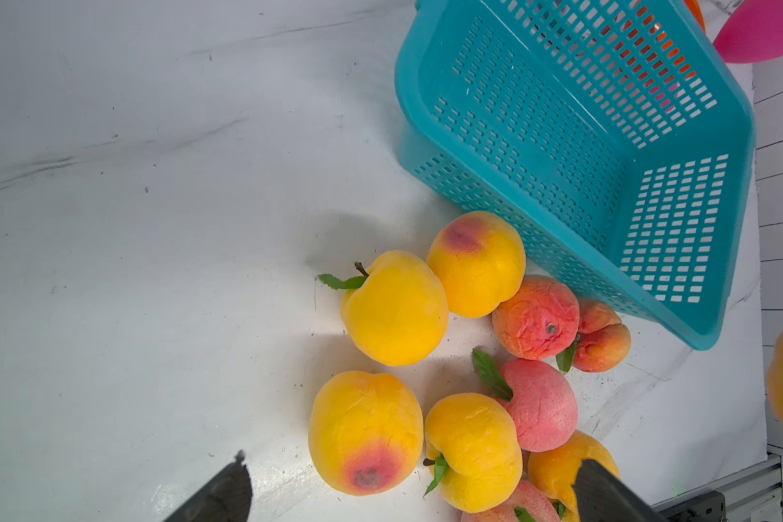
> would sliding the gripper to the right take it further from the teal basket at [577, 109]? Write 1 for yes and 0 for no.
0
> Would getting the yellow peach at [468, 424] to the teal basket at [577, 109] involve moving it closer to the camera or farther from the camera?
farther
> Okay, so there's the green leaf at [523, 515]. Is the teal basket at [577, 109] farther from the camera than that, or closer?
farther
